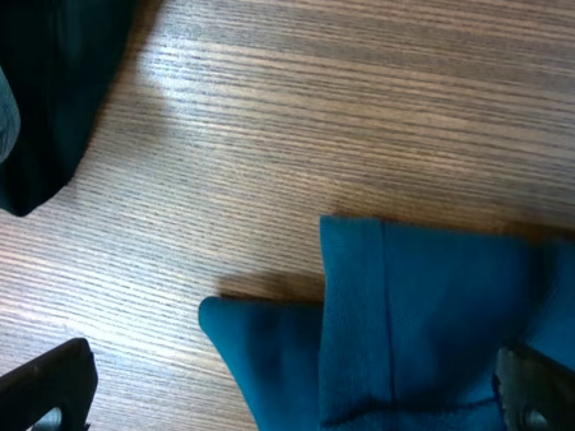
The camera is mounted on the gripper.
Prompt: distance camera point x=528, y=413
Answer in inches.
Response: 3.2in.

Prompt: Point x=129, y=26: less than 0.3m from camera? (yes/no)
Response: Yes.

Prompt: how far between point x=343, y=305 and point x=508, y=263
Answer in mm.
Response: 57mm.

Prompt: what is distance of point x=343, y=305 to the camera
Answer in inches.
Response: 5.6in.

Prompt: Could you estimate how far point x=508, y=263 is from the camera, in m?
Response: 0.137m.

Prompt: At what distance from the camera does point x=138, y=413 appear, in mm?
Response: 194mm.

